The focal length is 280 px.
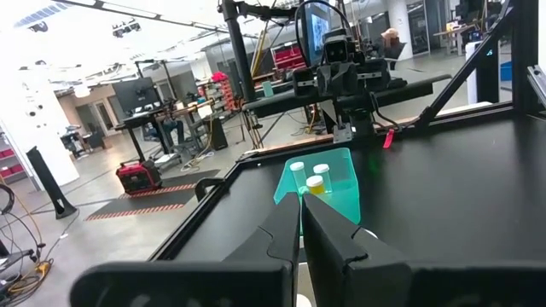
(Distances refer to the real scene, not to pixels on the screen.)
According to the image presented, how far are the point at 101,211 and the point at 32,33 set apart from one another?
3.039 meters

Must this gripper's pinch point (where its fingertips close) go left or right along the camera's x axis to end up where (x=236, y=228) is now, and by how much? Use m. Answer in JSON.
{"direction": "left", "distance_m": 0.066}

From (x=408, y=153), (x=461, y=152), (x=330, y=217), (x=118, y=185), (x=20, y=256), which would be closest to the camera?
(x=330, y=217)

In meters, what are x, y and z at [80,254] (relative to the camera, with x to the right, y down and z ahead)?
(-1.479, 0.749, 2.074)

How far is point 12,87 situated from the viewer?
351.5cm

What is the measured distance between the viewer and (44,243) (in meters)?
2.372

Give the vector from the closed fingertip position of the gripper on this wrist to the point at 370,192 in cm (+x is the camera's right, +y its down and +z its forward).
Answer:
(12.7, 3.3, 28.7)

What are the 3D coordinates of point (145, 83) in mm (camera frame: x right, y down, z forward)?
(-1609, -893, 3401)

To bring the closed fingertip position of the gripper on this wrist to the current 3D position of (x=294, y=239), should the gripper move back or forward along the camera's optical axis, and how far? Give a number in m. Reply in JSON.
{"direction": "back", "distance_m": 0.042}

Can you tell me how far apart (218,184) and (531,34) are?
2.329 ft

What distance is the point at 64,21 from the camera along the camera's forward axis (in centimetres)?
387.8

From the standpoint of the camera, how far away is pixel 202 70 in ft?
13.969

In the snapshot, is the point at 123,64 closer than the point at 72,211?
No

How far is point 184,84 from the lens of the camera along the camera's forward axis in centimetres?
426.6

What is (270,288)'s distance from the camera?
1.39 inches

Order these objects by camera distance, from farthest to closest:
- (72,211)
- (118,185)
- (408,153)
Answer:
(118,185) > (72,211) > (408,153)

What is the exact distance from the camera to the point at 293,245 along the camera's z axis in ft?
0.212

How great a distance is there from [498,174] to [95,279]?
0.446 m

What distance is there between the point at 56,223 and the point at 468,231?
3.441 m

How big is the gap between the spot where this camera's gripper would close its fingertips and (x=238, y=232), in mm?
300

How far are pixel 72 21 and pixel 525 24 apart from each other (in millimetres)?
5050

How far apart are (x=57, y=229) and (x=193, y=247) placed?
2.957 meters

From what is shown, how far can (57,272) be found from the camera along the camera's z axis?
194.2 cm

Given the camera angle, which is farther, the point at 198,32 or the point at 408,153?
the point at 198,32

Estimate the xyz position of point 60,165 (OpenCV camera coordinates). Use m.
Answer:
(-3.057, 0.127, 3.878)

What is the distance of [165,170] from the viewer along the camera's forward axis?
10.823 feet

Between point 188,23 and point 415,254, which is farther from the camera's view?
point 188,23
